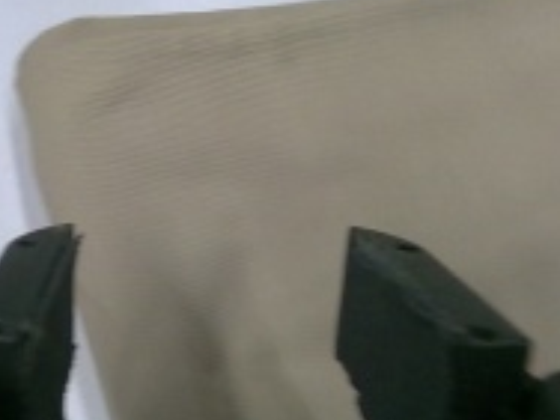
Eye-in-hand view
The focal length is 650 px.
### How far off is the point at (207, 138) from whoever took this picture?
16.0 centimeters.

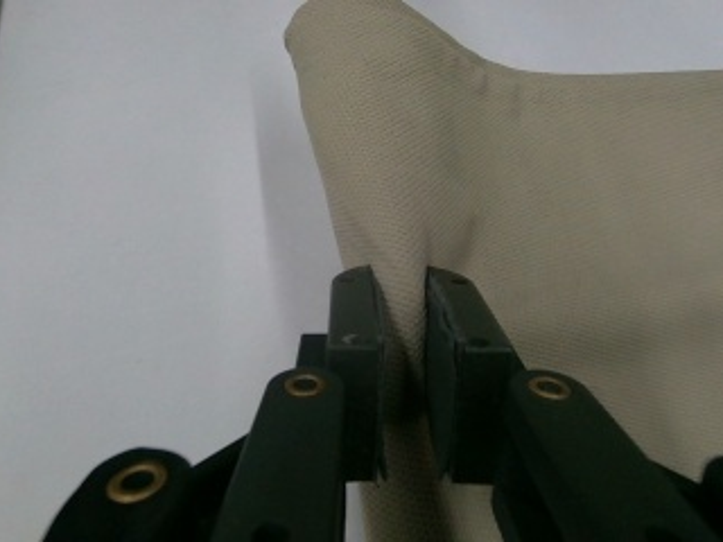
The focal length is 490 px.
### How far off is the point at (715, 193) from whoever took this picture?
13.5 centimeters.

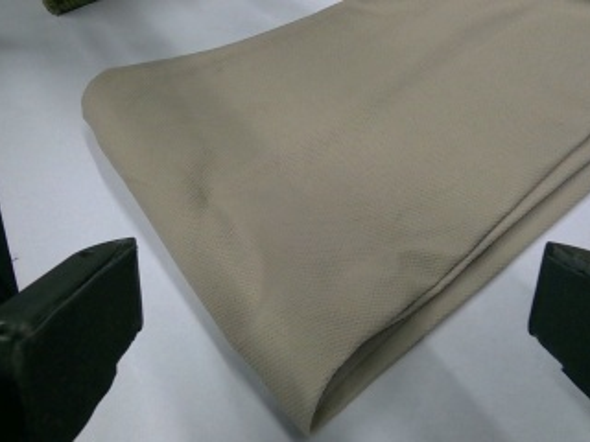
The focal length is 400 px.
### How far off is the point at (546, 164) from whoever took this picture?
15.8 centimeters.

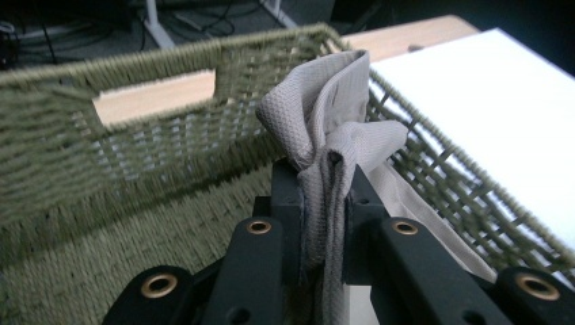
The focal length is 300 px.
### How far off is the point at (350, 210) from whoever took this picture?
7.5 centimeters.

